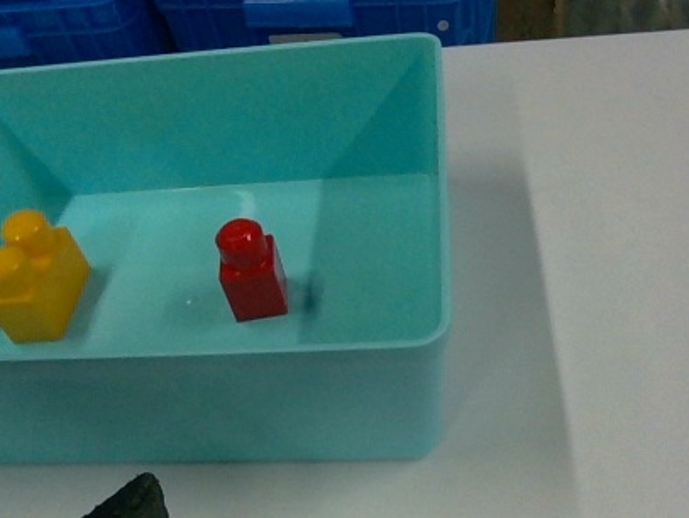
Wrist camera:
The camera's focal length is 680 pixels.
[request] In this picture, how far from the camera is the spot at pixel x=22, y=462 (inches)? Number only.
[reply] 13.5
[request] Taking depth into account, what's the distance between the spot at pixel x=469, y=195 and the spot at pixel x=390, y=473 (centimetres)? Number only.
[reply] 20.2
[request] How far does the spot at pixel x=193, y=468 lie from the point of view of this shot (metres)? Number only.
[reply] 0.330
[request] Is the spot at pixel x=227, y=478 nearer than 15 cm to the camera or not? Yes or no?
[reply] No
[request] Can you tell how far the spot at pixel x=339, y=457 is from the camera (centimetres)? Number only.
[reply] 31.6
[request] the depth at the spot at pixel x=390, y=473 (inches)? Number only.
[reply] 12.3
